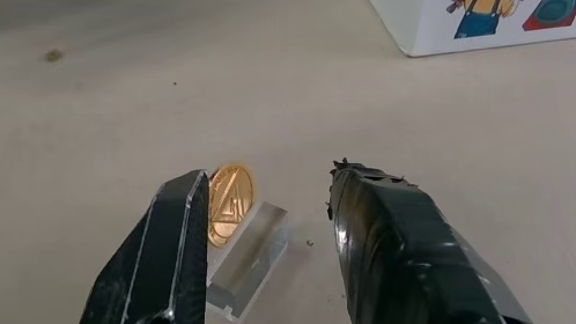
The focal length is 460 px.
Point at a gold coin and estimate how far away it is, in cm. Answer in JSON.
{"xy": [230, 183], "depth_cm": 13.6}
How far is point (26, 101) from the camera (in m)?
0.210
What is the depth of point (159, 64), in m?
0.222
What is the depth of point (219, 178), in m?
0.135
